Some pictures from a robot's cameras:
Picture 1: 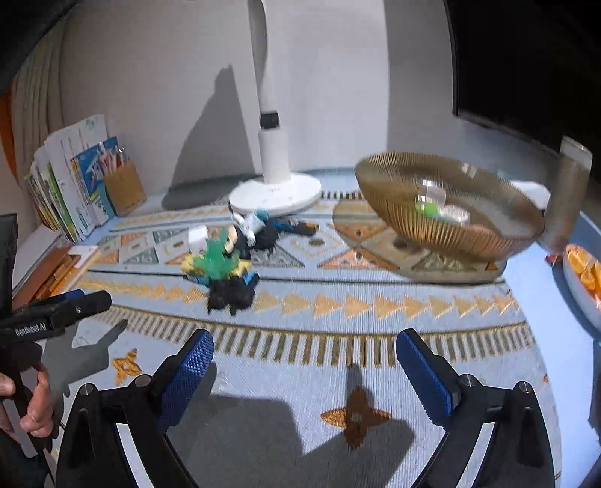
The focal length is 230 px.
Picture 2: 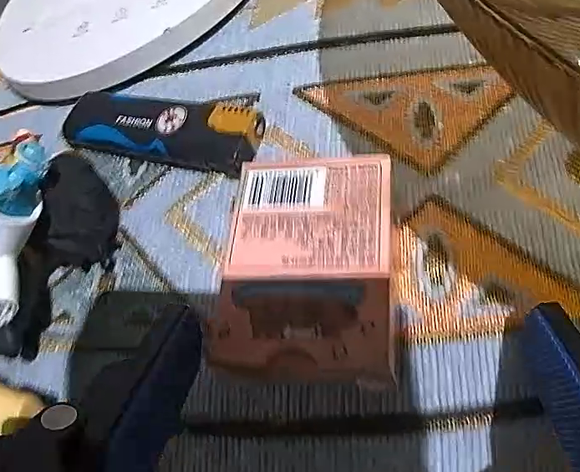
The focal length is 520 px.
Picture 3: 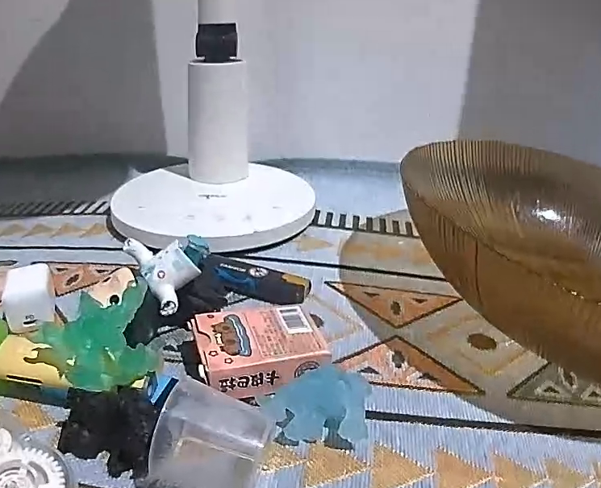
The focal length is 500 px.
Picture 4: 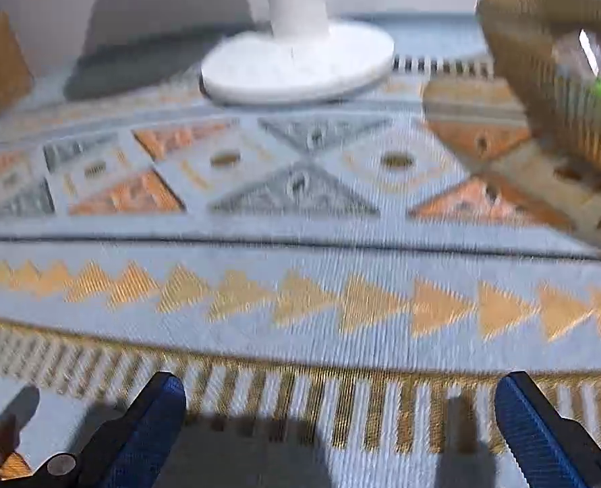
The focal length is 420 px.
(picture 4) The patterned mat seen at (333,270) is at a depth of 6.8 inches.
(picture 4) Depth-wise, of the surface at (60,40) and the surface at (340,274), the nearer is the surface at (340,274).
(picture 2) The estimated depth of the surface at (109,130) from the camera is 6.8 inches.
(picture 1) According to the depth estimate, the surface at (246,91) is 13.6 inches from the camera.
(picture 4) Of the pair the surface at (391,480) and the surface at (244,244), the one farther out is the surface at (244,244).
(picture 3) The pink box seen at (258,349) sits 8.3 inches from the camera.
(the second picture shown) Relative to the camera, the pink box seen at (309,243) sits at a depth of 4.8 inches.
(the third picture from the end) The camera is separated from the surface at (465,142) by 5.7 inches.
